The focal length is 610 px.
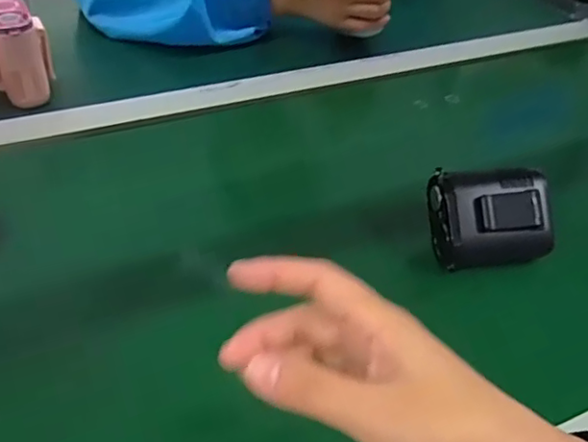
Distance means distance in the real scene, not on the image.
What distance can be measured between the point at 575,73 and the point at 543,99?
0.117 metres

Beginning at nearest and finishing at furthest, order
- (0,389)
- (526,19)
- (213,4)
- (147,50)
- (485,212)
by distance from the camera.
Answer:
(0,389)
(485,212)
(213,4)
(147,50)
(526,19)

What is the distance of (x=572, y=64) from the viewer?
0.995m

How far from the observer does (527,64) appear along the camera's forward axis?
1071 mm

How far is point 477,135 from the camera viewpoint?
4.239 ft

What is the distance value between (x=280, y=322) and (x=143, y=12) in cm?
53.7

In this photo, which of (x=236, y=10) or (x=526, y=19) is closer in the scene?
(x=236, y=10)

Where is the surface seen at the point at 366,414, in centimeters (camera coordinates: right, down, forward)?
(2.5, 6.8, 21.4)

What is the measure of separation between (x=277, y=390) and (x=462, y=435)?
0.214 feet

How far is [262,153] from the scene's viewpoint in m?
1.052

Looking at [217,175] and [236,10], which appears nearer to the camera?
[236,10]

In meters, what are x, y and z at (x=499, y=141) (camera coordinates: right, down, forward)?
(0.429, -0.166, 1.271)

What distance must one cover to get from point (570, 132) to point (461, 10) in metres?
0.352

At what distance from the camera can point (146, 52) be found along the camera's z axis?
0.814 meters

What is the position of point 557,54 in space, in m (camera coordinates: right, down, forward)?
(0.434, -0.274, 1.002)

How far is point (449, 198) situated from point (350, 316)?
0.724 feet

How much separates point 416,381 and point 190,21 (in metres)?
0.570

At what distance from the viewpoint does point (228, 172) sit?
1084 mm

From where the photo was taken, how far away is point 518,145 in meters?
1.248

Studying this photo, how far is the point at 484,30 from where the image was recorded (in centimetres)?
96.5

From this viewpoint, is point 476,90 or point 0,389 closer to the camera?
point 0,389

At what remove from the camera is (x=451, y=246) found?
431 mm

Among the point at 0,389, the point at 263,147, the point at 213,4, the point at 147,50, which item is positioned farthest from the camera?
the point at 263,147
